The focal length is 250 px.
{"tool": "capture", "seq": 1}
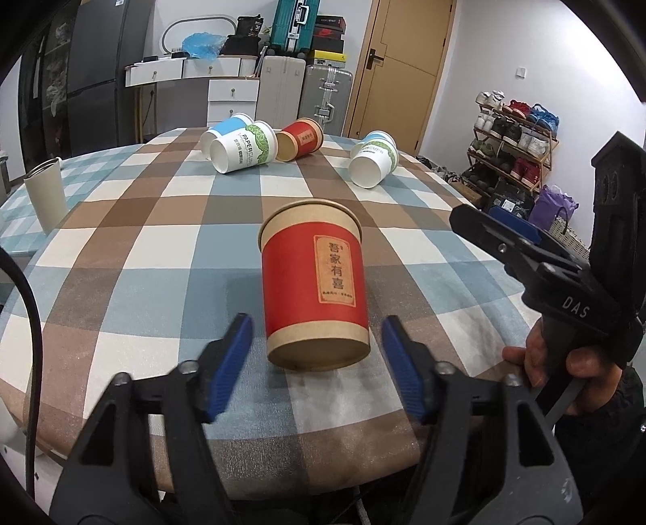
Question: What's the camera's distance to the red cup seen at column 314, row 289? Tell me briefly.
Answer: Looks like 11.6 centimetres.

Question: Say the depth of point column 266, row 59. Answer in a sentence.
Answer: The camera is 125.3 centimetres from point column 266, row 59.

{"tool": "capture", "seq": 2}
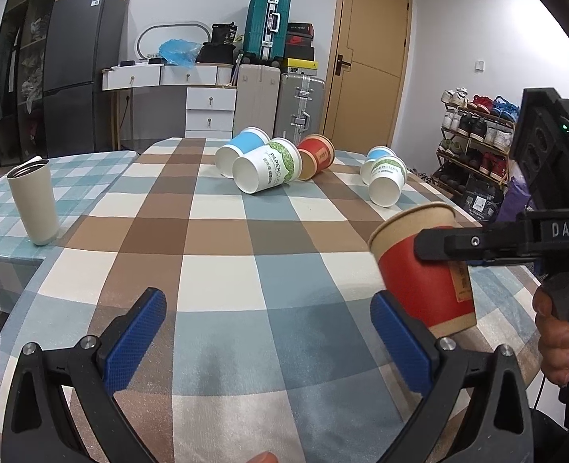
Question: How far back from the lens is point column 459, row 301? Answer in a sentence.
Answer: It's 11.3 centimetres away.

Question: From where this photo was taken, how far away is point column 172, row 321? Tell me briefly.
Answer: 15.1 centimetres from the camera.

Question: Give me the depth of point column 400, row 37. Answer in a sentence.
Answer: Its depth is about 191.1 centimetres.

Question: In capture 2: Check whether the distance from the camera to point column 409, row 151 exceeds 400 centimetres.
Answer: No

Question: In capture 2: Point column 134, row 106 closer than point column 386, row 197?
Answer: No

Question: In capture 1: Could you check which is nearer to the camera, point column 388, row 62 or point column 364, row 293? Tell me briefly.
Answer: Point column 364, row 293, it seems.

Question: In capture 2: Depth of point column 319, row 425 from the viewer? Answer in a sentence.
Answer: I'd estimate 10.6 centimetres.

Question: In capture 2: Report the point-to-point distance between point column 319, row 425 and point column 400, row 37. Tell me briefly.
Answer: Just about 322.4 centimetres.

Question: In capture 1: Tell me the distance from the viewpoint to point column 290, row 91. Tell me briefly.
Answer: About 144.3 centimetres from the camera.

